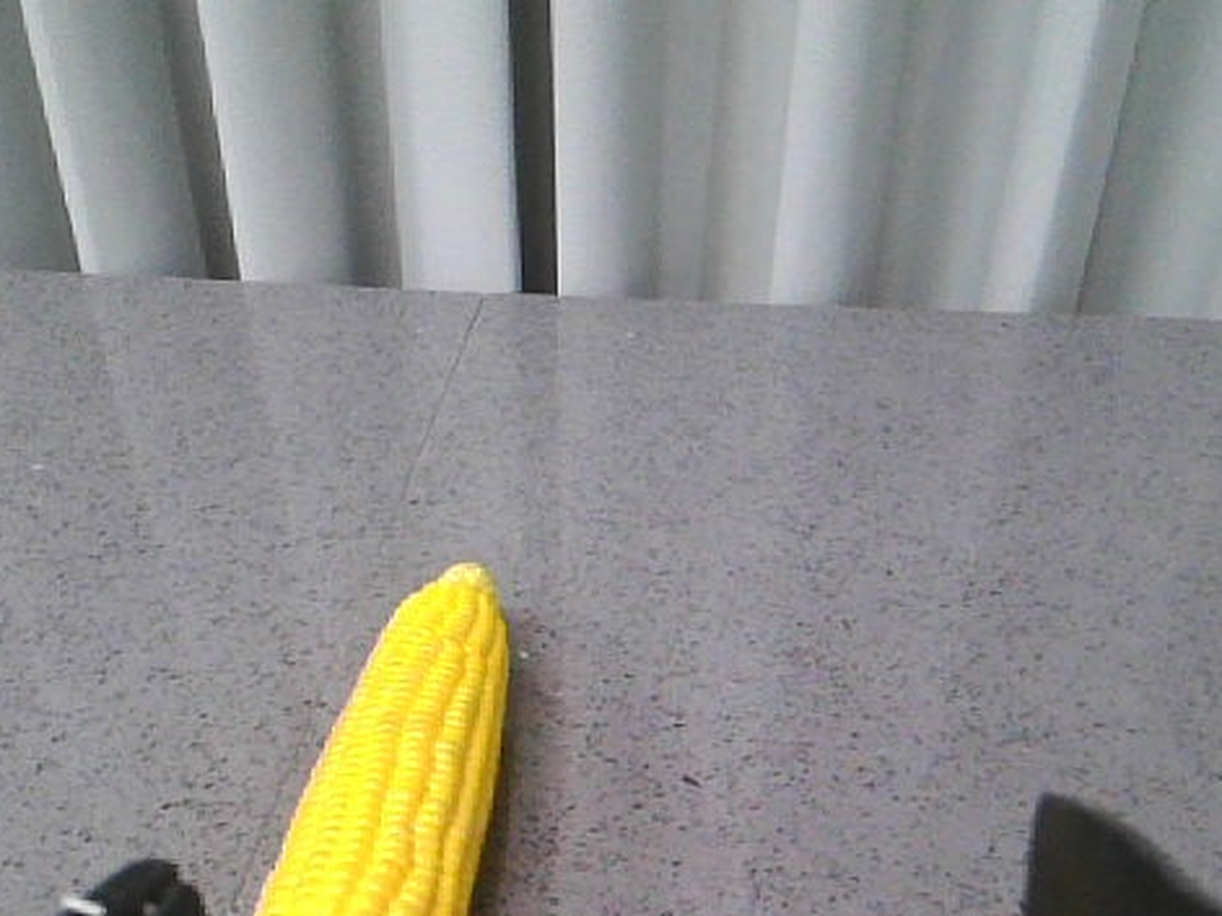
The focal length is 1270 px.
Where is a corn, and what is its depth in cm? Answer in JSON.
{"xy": [361, 914], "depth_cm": 29.0}
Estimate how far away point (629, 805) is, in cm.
38.2
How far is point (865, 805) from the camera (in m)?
0.38
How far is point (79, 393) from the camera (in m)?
0.59
